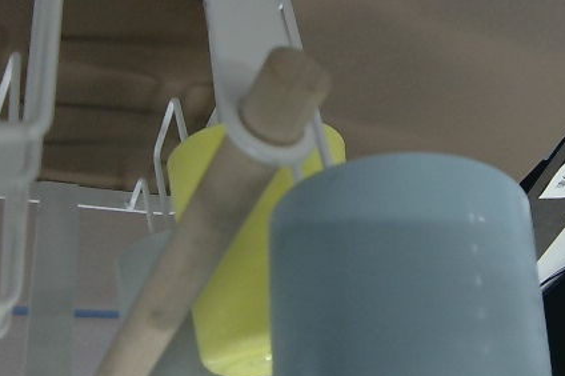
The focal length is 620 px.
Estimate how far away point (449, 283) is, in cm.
11.5
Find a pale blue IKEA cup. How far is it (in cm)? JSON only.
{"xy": [408, 311], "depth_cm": 11.2}
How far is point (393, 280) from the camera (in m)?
0.11
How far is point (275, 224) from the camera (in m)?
0.14
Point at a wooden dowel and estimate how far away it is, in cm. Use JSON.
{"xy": [281, 102], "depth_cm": 11.5}
